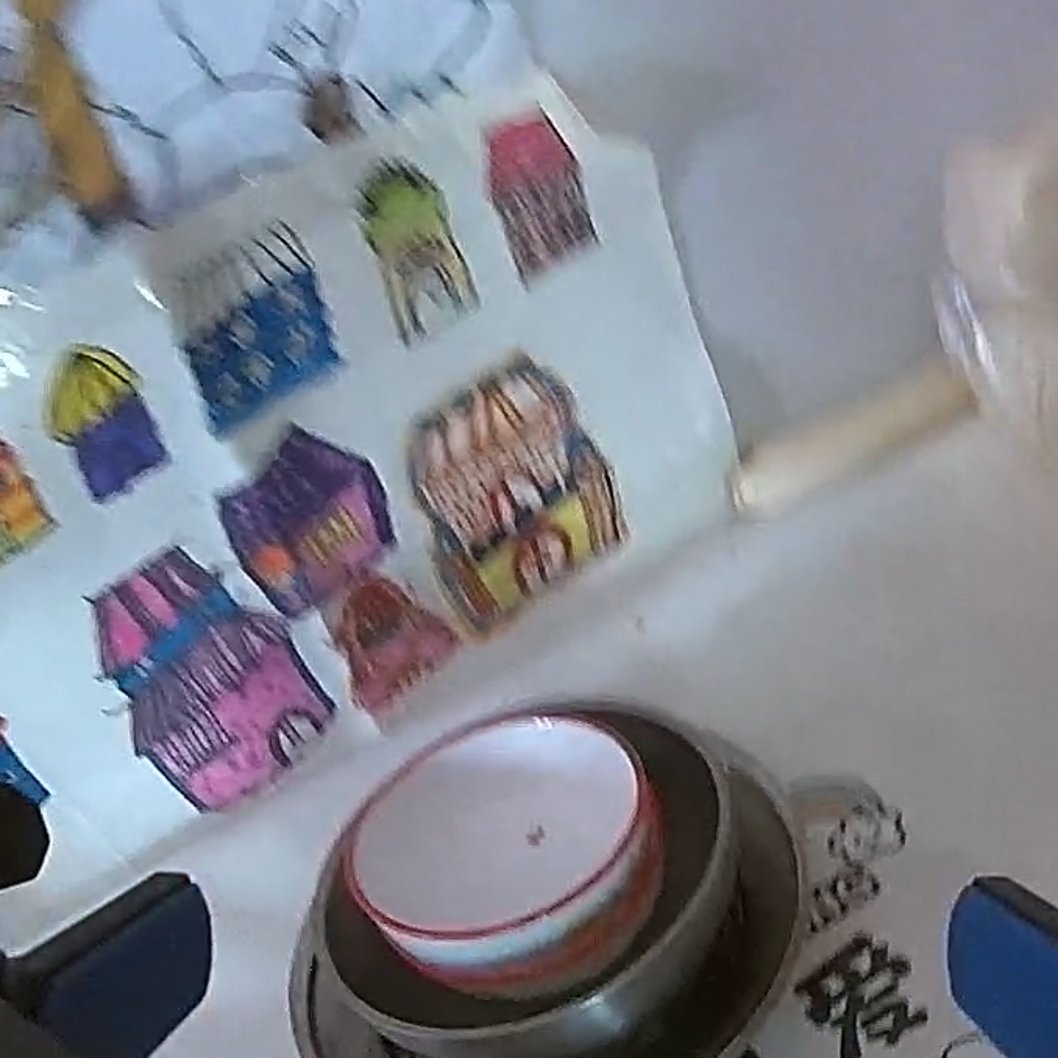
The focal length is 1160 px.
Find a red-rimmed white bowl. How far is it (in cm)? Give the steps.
Position in the image: (500, 863)
Endpoints: (401, 956), (634, 760)
Apparent span = √((634 - 401)² + (956 - 760)²) = 304 px
True span ≈ 8.1 cm
Depth = focal length · true span / apparent span = 1160 · 8.1 / 304 = 30.9 cm
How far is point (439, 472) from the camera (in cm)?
43.2
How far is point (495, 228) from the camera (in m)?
0.401
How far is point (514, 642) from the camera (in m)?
0.467
